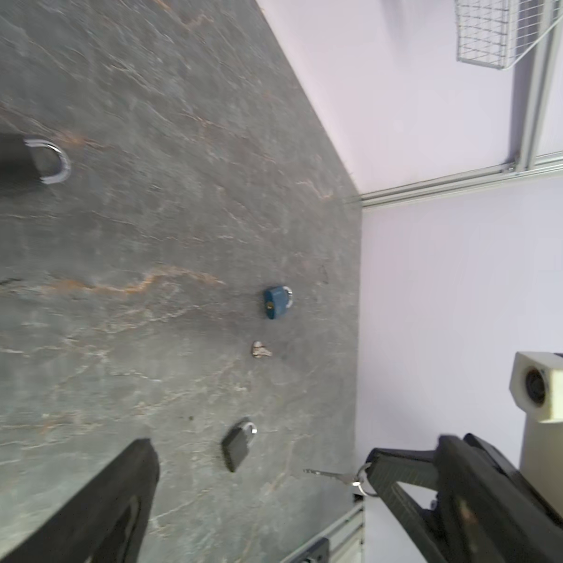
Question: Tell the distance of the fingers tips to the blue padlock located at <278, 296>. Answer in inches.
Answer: 13.6 in

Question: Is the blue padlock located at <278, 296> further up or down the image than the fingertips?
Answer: up

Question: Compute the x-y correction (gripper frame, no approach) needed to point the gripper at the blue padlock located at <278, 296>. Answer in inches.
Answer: left 0.4 in, then down 5.2 in

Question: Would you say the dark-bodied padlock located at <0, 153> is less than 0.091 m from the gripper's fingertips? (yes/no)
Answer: no

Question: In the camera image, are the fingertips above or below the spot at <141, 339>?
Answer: below

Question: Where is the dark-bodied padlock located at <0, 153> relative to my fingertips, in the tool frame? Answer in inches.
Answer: left 6.6 in, then up 2.6 in, then forward 5.4 in

